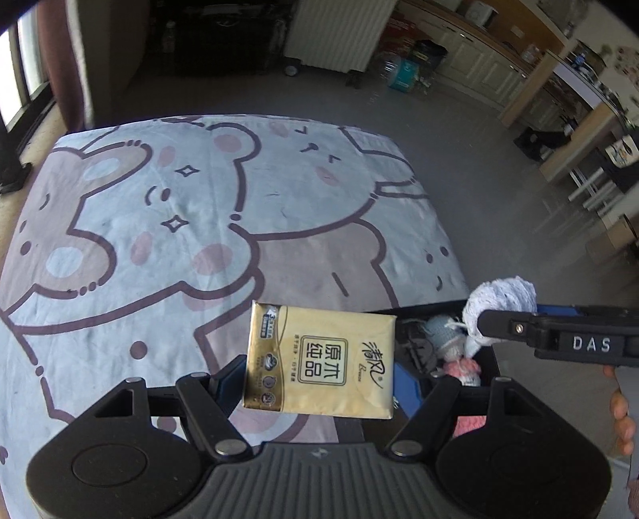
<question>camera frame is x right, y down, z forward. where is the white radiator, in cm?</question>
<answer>(6.0, -96.9, 81.7)</answer>
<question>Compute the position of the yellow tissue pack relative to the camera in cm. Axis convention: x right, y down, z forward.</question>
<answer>(-0.3, 3.2, 13.1)</answer>
